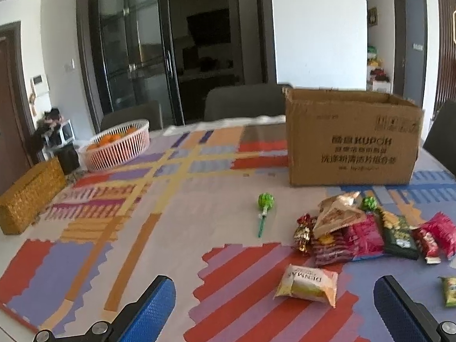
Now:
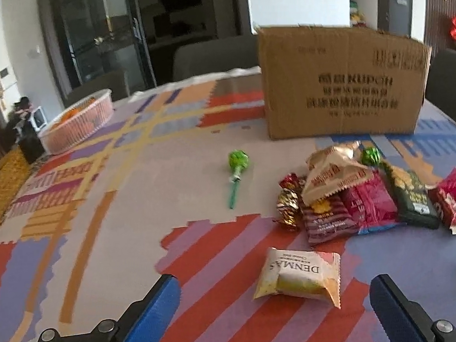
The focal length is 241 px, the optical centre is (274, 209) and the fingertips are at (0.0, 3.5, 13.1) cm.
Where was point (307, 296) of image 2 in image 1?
[312, 298]
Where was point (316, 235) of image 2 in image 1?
[321, 259]
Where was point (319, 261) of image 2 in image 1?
[322, 274]
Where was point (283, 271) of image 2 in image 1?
[297, 279]
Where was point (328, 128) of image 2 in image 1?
[338, 179]
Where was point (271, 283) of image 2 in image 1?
[288, 286]
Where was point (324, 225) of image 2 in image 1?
[328, 253]
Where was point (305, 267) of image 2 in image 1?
[312, 277]
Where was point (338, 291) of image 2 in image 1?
[334, 297]
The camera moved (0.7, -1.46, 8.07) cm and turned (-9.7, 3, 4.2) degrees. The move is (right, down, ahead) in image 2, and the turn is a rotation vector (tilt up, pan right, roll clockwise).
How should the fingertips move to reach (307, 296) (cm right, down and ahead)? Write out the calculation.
Same point in image 1: (312, 298)
Lens distortion: small
Without the rotation = (312, 298) rotated by (9.7, -3, -4.2) degrees = (302, 251)
Parallax in y = 251 - 296 = -45 px
Pixels from centre = 251 - 209 = 42 px
Depth = (focal length · move down - pixels from centre · move ahead) / parallax = (241 · (-1.46) - 42 · 8.07) / (-45) = (-351.86 - 338.94) / (-45) = -690.8 / (-45) = 15.4 cm
Right of the camera ≈ 2.3 cm
Down from the camera ≈ 5.9 cm
Offset = (right, down, depth) - fingertips = (2.3, 5.9, 15.4) - (0.0, 3.5, 13.1) = (2.3, 2.4, 2.3) cm
Between the fingers? no
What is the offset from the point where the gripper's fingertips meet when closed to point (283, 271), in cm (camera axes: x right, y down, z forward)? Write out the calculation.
Same point in image 1: (297, 279)
Lens distortion: small
Without the rotation = (297, 279) rotated by (9.7, -3, -4.2) degrees = (287, 235)
Parallax in y = 235 - 271 = -36 px
Pixels from centre = 235 - 209 = 26 px
Depth = (focal length · move down - pixels from centre · move ahead) / parallax = (241 · (-1.46) - 26 · 8.07) / (-36) = (-351.86 - 209.82) / (-36) = -561.68 / (-36) = 15.6 cm
Right of the camera ≈ 0.6 cm
Down from the camera ≈ 4.2 cm
Offset = (right, down, depth) - fingertips = (0.6, 4.2, 15.6) - (0.0, 3.5, 13.1) = (0.6, 0.7, 2.5) cm
Between the fingers? no
